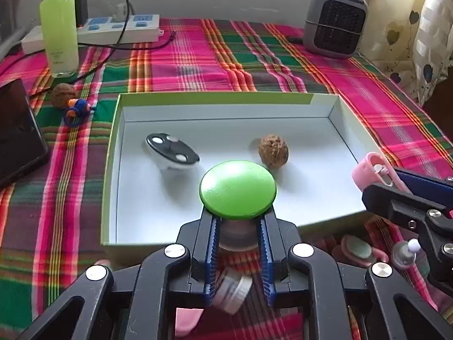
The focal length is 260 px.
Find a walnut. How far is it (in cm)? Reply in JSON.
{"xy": [273, 149], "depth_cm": 22.0}
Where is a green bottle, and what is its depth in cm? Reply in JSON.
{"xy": [59, 27], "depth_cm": 24.2}
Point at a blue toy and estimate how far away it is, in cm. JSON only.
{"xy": [78, 109], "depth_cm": 22.3}
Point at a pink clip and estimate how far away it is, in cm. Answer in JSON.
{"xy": [366, 171], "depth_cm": 14.2}
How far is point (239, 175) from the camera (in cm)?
11.3
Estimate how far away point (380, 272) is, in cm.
6.3
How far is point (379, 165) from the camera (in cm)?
14.4
